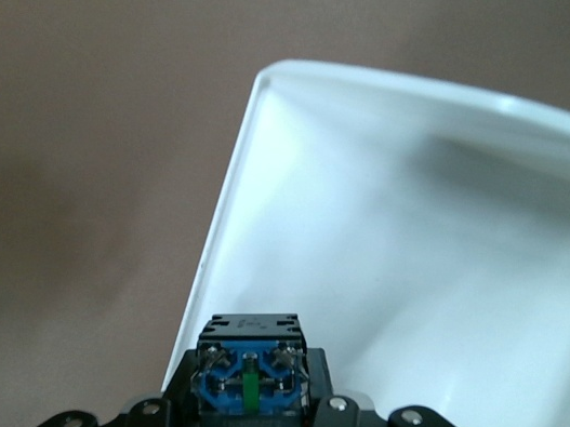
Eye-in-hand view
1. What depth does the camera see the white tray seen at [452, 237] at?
About 30.6 cm
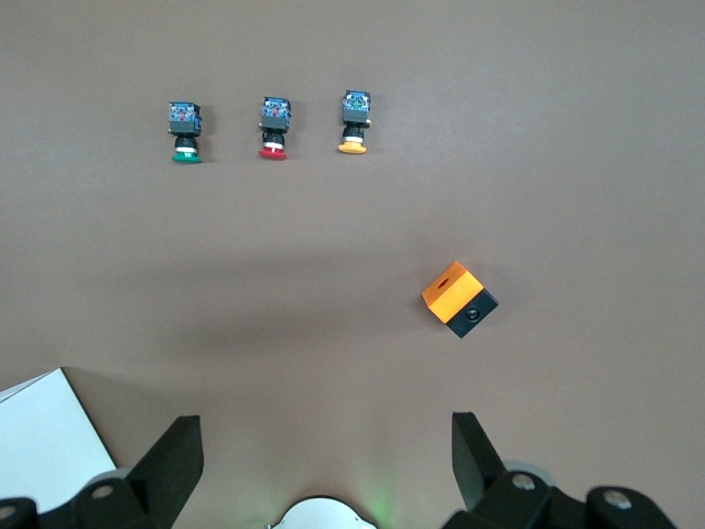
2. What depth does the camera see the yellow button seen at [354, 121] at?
About 57.4 cm
